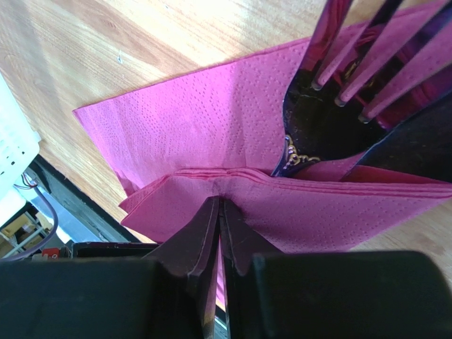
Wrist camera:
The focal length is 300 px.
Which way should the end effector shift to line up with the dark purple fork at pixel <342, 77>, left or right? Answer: Right
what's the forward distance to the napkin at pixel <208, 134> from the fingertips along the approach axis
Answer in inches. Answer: 0.2 in
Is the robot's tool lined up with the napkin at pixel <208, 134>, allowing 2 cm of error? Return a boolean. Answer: False
